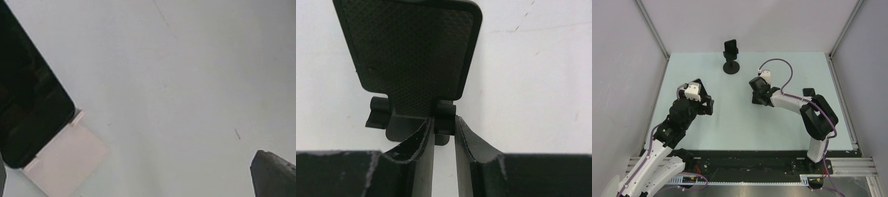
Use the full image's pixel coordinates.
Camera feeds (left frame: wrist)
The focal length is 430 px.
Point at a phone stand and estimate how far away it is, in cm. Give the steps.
Location: (66, 163)
Edge pixels: (39, 188), (94, 133)
Apparent size = sqrt((94 - 39)**2 + (188 - 133)**2) = 78 px
Actual size ~ 6.7 cm
Depth = focal length * actual size / apparent size = 430 * 6.7 / 78 = 36.9 cm
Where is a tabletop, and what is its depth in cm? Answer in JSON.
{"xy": [206, 57], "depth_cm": 42.7}
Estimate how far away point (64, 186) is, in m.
0.369
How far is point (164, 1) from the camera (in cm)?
45.4
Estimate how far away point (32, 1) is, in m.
0.452
